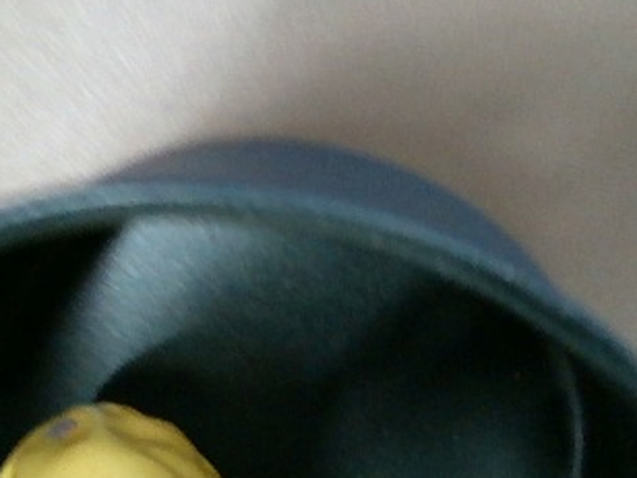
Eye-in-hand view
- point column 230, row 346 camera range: 18 centimetres
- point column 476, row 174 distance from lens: 18 centimetres
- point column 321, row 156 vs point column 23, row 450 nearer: point column 23, row 450
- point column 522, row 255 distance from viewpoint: 18 centimetres
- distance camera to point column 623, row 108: 18 centimetres
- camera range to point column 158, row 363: 18 centimetres
